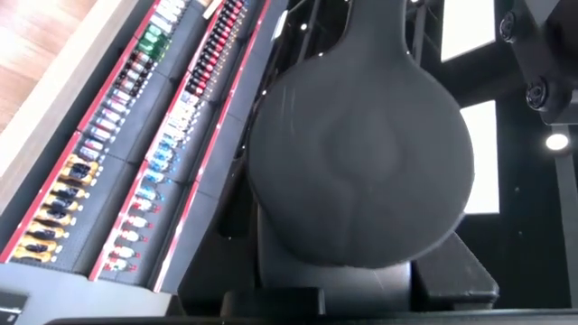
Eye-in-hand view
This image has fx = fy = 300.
point (x=525, y=32) depth (from camera)	7.6 inches.
closer one (point (x=29, y=14), point (x=522, y=26))	Point (x=522, y=26).
point (x=492, y=171) compared to point (x=97, y=21), nearer	Point (x=97, y=21).
lens-to-point (x=503, y=207) distance	93.6 inches.
camera depth of point (x=558, y=39)	6.8 inches.
